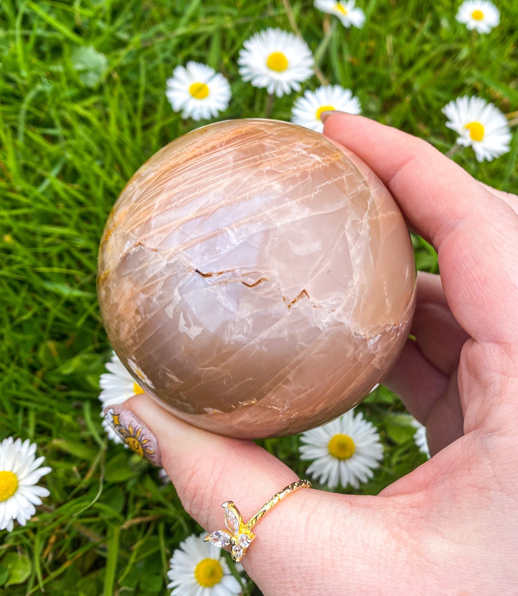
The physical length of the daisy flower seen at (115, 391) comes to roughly 0.022 metres.
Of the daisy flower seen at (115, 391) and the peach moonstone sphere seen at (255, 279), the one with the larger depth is the daisy flower.
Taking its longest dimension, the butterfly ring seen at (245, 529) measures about 0.024 metres.
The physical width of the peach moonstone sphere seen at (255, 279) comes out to 0.066 metres.
